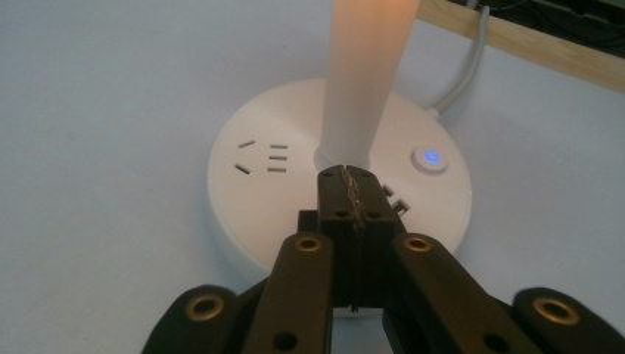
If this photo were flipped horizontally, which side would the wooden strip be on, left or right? left
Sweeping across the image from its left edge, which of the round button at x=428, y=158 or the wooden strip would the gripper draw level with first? the round button
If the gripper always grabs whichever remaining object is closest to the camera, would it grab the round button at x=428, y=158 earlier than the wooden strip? yes
